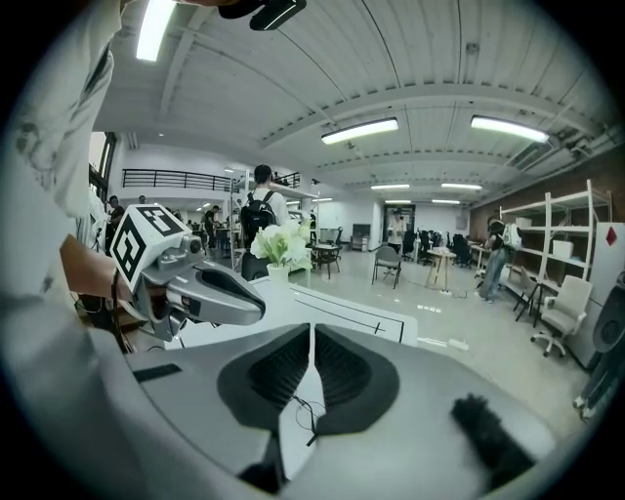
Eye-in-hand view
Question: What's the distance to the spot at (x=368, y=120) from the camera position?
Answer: 1.83 m

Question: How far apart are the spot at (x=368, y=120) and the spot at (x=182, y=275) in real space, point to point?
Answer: 2.90 m

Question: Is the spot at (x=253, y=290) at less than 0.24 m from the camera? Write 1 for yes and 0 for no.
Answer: 1

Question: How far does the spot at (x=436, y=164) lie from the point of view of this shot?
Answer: 2.78 m

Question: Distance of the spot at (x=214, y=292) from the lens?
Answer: 0.13 m

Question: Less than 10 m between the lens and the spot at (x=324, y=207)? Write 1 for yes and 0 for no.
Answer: 1

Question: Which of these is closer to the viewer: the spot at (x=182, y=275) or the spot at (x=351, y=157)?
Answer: the spot at (x=182, y=275)

